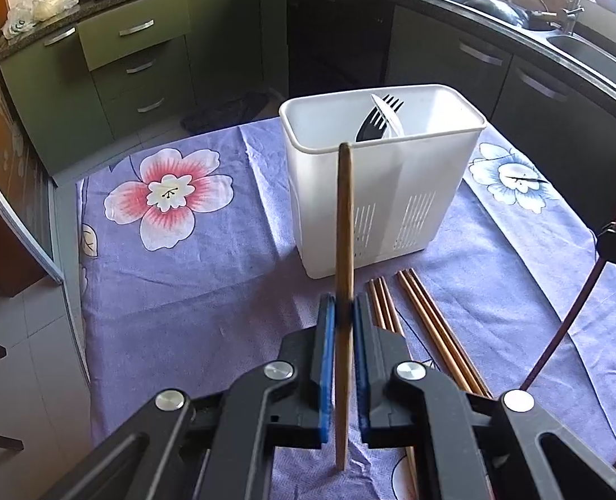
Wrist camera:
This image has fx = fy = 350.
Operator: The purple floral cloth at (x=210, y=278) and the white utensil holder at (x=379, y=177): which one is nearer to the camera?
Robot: The white utensil holder.
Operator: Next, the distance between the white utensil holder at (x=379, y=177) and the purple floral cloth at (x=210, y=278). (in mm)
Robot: 191mm.
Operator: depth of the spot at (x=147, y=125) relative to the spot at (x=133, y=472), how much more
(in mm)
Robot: 1495mm.
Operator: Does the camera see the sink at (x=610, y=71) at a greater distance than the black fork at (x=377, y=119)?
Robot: Yes.
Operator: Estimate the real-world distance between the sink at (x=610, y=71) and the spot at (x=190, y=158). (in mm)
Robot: 1174mm.
